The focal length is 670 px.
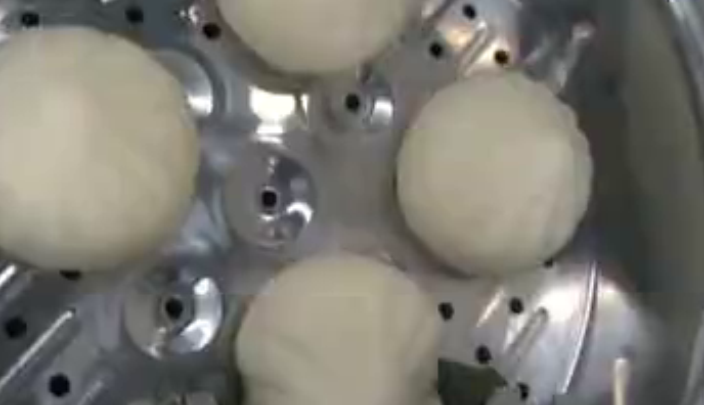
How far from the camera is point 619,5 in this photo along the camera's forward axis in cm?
24.7

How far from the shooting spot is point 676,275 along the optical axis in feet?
0.749

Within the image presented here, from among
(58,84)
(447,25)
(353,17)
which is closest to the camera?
(58,84)

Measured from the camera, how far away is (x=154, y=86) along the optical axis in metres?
0.197

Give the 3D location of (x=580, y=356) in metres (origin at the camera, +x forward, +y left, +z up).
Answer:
(0.252, -0.085, -0.058)

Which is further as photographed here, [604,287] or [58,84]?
[604,287]

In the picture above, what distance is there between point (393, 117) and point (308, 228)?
56mm

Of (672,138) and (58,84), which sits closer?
(58,84)

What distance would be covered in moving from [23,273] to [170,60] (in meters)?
0.088

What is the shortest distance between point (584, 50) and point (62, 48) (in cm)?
18.8

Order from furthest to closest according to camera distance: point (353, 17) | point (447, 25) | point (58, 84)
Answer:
point (447, 25), point (353, 17), point (58, 84)

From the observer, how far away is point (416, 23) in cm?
26.6

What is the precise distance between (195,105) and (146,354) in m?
0.088

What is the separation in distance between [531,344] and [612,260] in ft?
0.143

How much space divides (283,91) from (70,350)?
117 millimetres

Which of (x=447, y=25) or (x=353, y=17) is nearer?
(x=353, y=17)

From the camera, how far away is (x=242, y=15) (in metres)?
0.219

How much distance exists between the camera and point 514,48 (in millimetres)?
274

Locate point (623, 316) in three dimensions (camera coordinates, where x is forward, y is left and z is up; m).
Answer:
(0.244, -0.097, -0.041)

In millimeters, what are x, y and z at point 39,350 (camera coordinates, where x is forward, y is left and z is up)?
(206, 100, -47)

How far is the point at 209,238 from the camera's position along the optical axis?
0.754 feet

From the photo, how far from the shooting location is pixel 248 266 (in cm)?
23.2

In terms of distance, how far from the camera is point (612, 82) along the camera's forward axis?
0.255m
